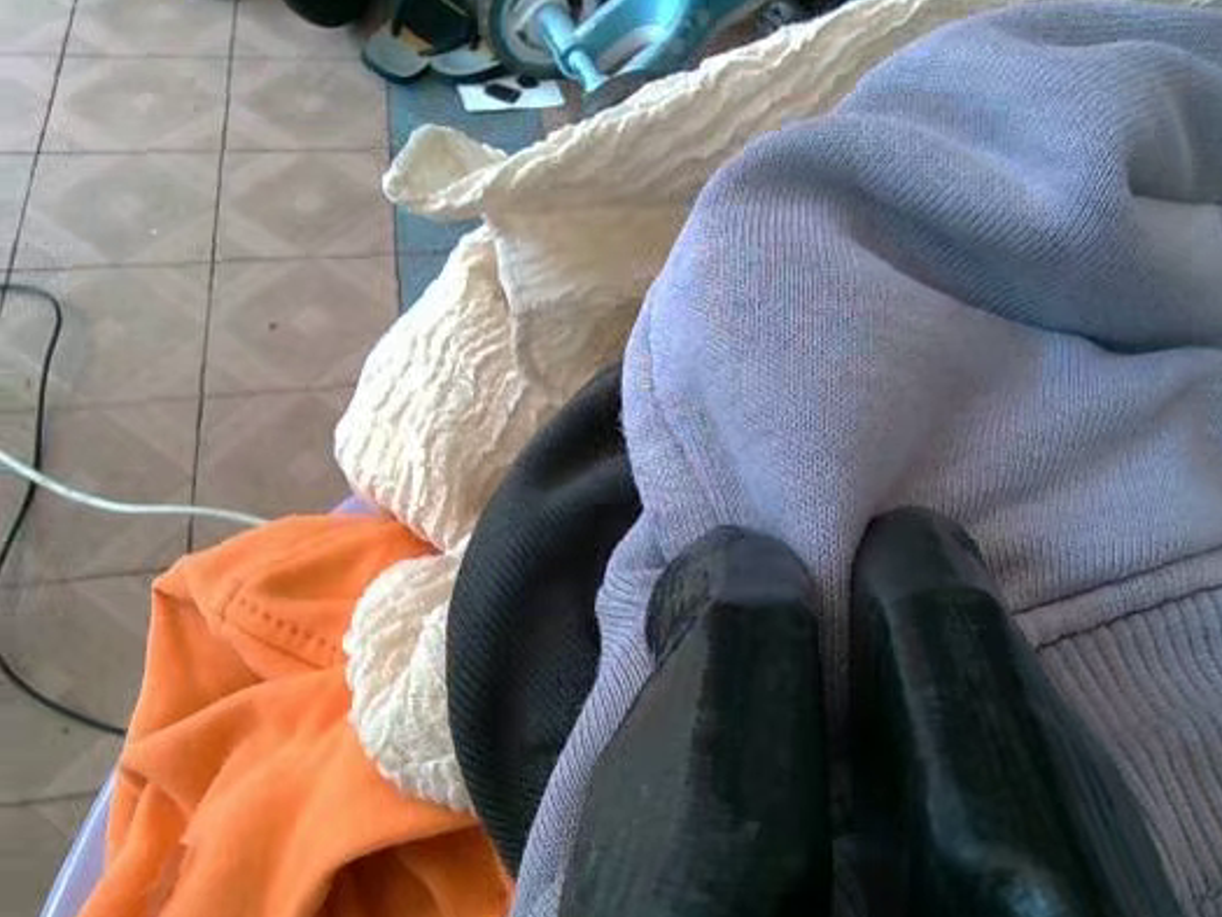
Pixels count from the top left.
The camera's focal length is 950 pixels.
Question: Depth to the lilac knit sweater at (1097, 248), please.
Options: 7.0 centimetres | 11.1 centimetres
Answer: 11.1 centimetres

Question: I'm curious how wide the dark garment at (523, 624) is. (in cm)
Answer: 1.8 centimetres

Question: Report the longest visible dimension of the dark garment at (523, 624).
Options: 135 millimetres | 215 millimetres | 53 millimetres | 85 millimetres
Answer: 53 millimetres

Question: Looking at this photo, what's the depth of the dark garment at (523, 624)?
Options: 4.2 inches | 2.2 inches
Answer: 4.2 inches

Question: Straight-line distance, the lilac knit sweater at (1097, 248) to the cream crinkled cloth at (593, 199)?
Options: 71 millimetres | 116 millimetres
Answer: 71 millimetres

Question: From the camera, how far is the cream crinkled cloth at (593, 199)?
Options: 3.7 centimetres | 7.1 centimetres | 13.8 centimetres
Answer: 13.8 centimetres

